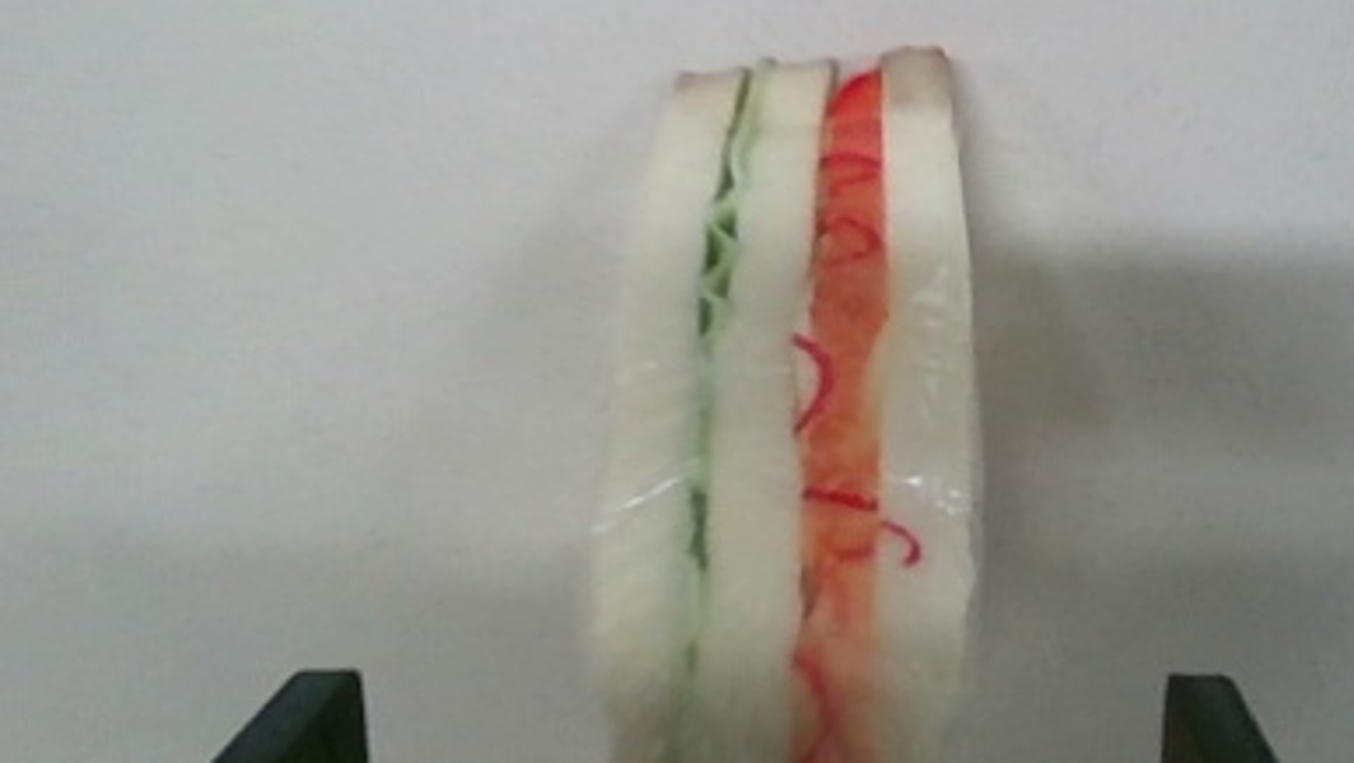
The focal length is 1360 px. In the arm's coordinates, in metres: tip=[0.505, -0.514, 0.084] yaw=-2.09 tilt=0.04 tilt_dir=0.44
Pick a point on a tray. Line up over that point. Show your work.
Tray: at (169, 103)
Where the gripper would land: (776, 694)
Error right in the picture ≈ -0.111 m
Error up in the picture ≈ 0.070 m
Picture right, in the arm's axes = (cos(yaw), sin(yaw)) = (cos(-2.09), sin(-2.09)) = (-0.496, -0.868)
Picture up, in the arm's axes = (-sin(yaw), cos(yaw)) = (0.868, -0.496)
Move = error right * picture right + error up * picture up = -0.111 * (-0.496, -0.868) + 0.070 * (0.868, -0.496) = (0.116, 0.062) m
New position = tip + move = (0.505, -0.514) + (0.116, 0.062) = (0.621, -0.452) m
Distance to move = sqrt(0.116^2 + 0.062^2) = 0.132 m
Lined up already (within 0.02 m)? 0.132 >= 0.02, so no
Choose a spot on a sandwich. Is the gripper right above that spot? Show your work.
Sandwich: at (799, 523)
Where the gripper would land: (776, 694)
Error right in the picture ≈ 0.002 m
Error up in the picture ≈ 0.020 m
Picture right, in the arm's axes = (cos(yaw), sin(yaw)) = (cos(-2.09), sin(-2.09)) = (-0.496, -0.868)
Picture up, in the arm's axes = (-sin(yaw), cos(yaw)) = (0.868, -0.496)
Move = error right * picture right + error up * picture up = 0.002 * (-0.496, -0.868) + 0.020 * (0.868, -0.496) = (0.016, -0.012) m
New position = tip + move = (0.505, -0.514) + (0.016, -0.012) = (0.521, -0.526) m
Distance to move = sqrt(0.016^2 + (-0.012)^2) = 0.02000 m
Lined up (within 0.02 m)? 0.02000 >= 0.02, so no
